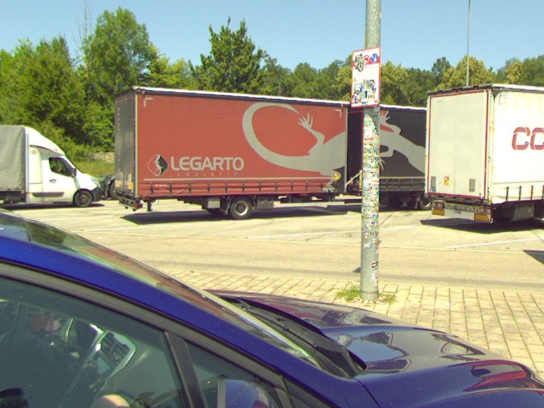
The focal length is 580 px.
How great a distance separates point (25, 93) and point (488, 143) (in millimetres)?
31110

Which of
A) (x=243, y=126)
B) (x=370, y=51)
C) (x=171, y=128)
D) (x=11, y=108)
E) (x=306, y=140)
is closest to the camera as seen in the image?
(x=370, y=51)

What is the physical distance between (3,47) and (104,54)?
1075 centimetres

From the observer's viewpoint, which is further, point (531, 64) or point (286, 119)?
point (286, 119)

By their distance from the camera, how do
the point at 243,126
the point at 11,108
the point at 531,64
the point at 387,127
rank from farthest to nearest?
the point at 11,108 → the point at 387,127 → the point at 243,126 → the point at 531,64

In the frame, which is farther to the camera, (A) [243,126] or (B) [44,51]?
(B) [44,51]

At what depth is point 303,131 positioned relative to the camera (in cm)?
2018

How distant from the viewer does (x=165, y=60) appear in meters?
46.2

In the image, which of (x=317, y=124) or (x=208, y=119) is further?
(x=317, y=124)

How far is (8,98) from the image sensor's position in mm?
38770

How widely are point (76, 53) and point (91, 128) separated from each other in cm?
891

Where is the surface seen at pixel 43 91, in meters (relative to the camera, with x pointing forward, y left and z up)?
(36.93, 14.45, 6.89)

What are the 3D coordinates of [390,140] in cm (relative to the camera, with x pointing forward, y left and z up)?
(2210, -460, 237)

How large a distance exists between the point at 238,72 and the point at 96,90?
10964 millimetres

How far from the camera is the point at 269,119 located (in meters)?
19.5

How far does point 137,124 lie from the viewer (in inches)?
687

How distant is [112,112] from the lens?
1938cm

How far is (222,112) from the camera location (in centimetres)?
1868

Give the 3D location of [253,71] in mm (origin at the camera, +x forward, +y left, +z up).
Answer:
(44940, 1458, 9974)

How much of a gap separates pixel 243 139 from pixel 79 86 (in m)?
29.1

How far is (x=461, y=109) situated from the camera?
53.2 feet

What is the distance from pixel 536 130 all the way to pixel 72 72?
4109cm

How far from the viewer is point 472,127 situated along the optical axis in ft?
52.0
